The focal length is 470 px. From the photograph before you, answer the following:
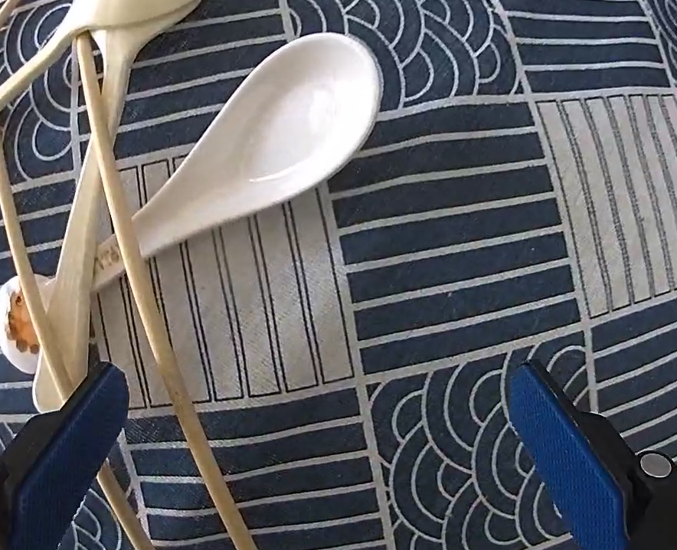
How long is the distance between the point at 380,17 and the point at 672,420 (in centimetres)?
17.6

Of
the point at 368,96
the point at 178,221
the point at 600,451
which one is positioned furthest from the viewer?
the point at 178,221

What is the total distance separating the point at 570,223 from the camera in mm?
136

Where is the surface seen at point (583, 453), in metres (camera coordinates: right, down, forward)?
(0.047, 0.035, 0.077)

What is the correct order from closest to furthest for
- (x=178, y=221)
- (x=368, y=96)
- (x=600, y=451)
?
(x=600, y=451), (x=368, y=96), (x=178, y=221)

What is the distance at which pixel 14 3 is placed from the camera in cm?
12.5

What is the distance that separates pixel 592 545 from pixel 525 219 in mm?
95

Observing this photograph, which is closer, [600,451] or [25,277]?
[600,451]

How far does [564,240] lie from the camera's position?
0.444 feet

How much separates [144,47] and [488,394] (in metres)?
0.152

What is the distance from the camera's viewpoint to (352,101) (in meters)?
0.104

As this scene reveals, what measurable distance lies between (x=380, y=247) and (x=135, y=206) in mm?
72

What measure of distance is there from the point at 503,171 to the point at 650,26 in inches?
4.03

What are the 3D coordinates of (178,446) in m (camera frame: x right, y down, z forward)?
(-0.046, 0.051, 0.127)

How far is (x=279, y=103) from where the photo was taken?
0.112m

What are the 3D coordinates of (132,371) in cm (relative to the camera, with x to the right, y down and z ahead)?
(-6.0, 2.9, 12.7)

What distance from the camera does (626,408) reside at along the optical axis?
0.134 metres

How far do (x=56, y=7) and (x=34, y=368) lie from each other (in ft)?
0.420

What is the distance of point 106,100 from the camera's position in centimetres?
11.9

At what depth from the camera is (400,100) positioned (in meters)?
0.134

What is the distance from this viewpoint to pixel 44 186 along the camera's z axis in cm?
12.7
